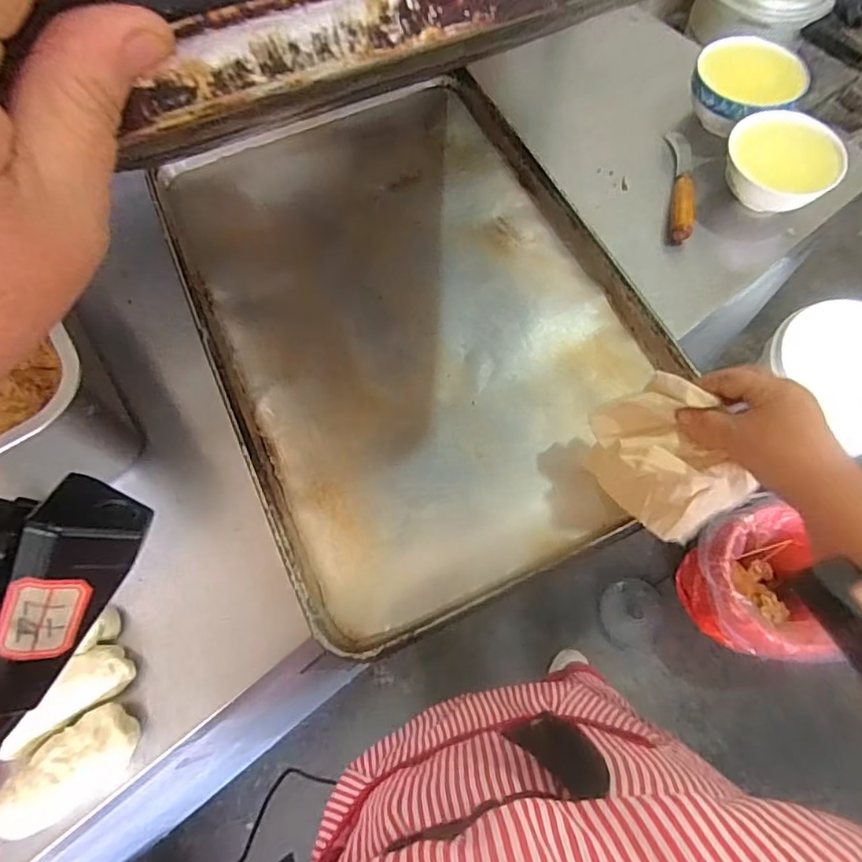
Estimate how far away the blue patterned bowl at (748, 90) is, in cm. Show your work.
Endpoints: (691, 84), (810, 84)
Actual span ≈ 14.4 cm
Span in pixels = 810 - 691 = 119 px
Focal length ≈ 560 px
Depth = focal length × actual span / span in pixels = 560 × 14.4 / 119 = 67.8 cm
